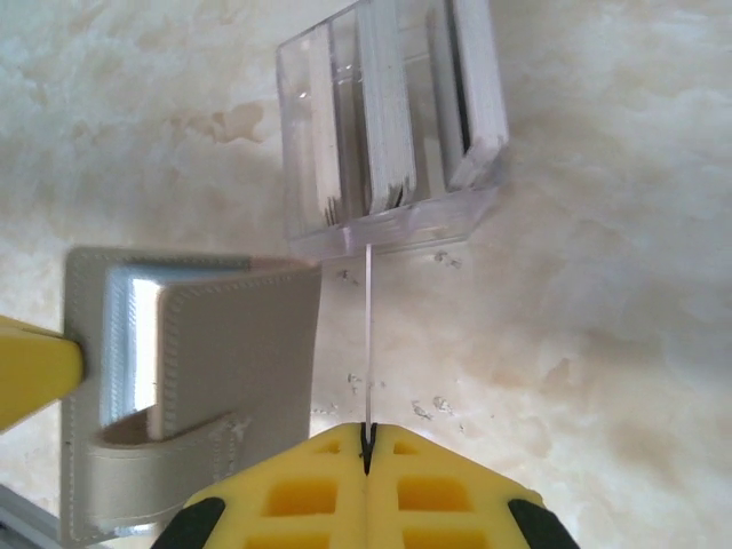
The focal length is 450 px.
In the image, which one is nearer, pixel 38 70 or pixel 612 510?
pixel 612 510

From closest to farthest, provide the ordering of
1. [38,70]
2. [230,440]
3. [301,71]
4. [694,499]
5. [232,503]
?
[232,503], [230,440], [694,499], [301,71], [38,70]

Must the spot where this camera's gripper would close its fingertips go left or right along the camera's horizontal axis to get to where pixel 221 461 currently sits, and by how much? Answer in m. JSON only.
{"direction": "left", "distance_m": 0.043}

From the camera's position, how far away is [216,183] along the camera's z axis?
28.5 centimetres

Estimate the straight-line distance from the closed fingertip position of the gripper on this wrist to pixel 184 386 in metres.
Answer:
0.054

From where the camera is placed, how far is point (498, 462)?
0.204 m

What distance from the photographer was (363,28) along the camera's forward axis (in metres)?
0.180

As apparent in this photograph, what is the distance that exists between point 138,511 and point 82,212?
0.924 feet

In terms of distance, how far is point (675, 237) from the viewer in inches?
7.55

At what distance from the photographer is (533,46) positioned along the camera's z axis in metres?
0.225

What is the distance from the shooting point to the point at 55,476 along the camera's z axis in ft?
0.983

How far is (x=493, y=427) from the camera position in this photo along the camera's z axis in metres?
0.207

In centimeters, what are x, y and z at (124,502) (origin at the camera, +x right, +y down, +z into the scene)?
(-6.1, 5.7, 11.3)

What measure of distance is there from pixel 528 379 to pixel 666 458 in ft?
0.198

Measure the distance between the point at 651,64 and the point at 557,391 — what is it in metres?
0.156

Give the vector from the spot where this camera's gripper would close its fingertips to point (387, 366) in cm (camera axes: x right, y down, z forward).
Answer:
(1.0, 0.9, 13.6)

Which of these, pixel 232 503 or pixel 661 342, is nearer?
pixel 232 503

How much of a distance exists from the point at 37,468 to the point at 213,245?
0.665ft

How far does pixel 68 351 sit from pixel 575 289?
0.656 feet

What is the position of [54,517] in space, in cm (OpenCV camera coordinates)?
(-20.6, 15.7, 29.4)

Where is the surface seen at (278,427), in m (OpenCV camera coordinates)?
(-0.031, 0.052, 0.159)

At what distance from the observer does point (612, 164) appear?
0.205 m

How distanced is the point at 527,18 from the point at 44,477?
41.2 centimetres

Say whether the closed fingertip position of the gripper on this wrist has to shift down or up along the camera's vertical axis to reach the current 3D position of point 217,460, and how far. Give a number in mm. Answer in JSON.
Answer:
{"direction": "down", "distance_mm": 18}

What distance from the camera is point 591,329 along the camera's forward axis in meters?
0.199

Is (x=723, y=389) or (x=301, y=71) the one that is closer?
(x=723, y=389)

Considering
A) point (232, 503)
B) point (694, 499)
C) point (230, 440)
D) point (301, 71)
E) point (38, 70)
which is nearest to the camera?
point (232, 503)
